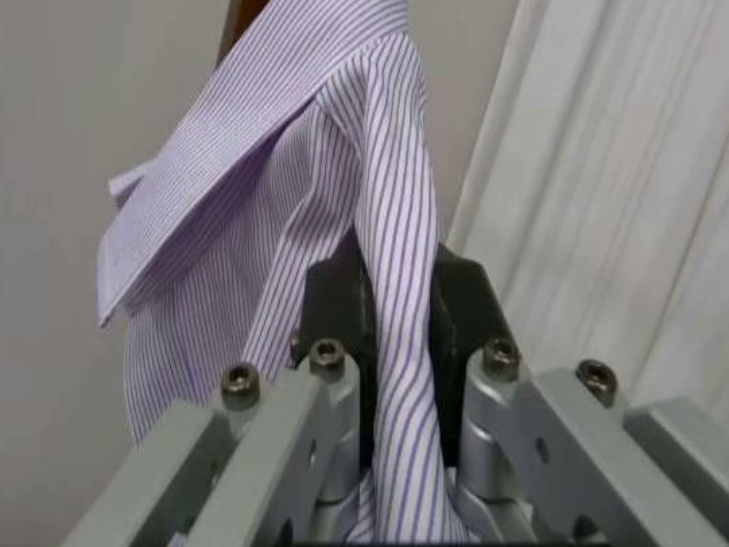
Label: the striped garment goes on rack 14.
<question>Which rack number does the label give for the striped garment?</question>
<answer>The label says the striped garment goes on rack 14.</answer>
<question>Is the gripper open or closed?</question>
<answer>Closed on the fabric</answer>
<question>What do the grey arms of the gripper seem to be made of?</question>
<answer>The grey arms seem to be made of metal.</answer>
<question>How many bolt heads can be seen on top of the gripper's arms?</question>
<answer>Four bolt heads</answer>
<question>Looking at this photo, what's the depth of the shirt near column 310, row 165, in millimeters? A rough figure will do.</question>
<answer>146 mm</answer>
